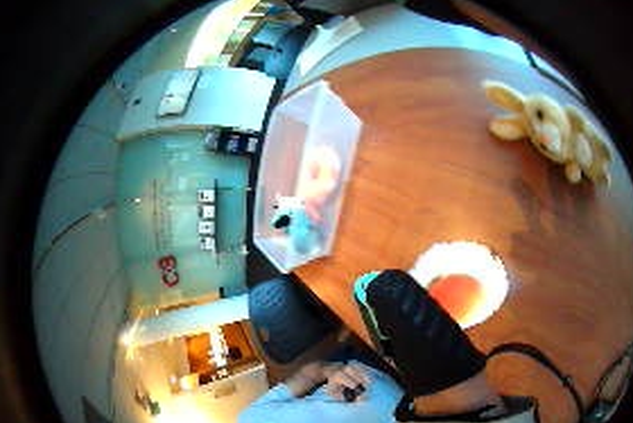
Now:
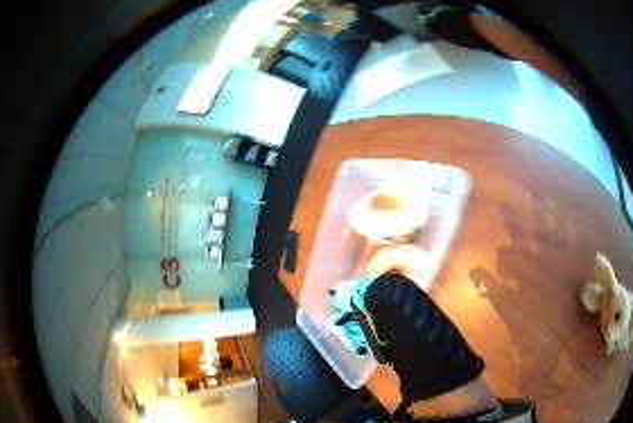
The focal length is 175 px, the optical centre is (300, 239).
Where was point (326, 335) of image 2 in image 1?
[276, 255]
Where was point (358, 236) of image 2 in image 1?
[288, 159]
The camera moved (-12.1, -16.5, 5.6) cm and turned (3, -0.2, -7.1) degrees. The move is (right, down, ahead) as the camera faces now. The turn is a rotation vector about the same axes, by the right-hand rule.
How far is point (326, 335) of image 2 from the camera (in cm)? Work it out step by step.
Same point in image 1: (276, 255)
Lens distortion: too large to triangulate
Estimated depth ≈ 36.1 cm
